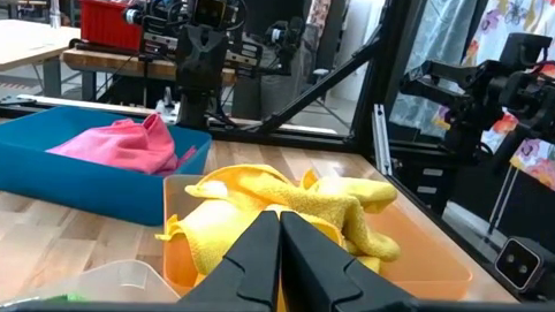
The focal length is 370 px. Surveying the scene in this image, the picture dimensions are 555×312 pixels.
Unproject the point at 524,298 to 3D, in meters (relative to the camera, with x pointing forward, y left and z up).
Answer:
(0.412, -0.262, -0.152)

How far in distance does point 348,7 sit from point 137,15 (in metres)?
4.42

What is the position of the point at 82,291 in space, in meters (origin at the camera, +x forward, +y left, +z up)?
(0.239, 0.132, -0.092)

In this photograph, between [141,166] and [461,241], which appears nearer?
[141,166]

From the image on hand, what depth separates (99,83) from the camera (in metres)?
2.07

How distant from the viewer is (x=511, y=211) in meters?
2.40

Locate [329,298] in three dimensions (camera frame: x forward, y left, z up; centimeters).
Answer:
(6.2, -0.9, -2.4)

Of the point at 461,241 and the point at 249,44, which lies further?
the point at 249,44

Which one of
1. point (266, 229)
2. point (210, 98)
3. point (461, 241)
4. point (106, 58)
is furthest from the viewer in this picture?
point (106, 58)

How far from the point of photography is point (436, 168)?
86.9cm

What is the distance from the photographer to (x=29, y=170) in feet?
1.36

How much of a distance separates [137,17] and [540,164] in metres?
2.28

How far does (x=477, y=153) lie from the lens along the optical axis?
2.881 feet

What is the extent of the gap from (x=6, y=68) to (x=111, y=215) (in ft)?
3.75

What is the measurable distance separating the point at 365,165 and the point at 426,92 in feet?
0.87

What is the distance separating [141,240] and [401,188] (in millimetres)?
450

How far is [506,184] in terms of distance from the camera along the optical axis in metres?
2.48

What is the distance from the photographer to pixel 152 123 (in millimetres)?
534

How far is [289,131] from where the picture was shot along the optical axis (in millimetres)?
822

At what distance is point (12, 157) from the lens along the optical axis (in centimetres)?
41.1

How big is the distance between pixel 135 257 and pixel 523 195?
254.3cm

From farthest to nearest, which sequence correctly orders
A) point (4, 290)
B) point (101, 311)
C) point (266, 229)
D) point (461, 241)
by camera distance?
point (461, 241) > point (4, 290) > point (266, 229) > point (101, 311)
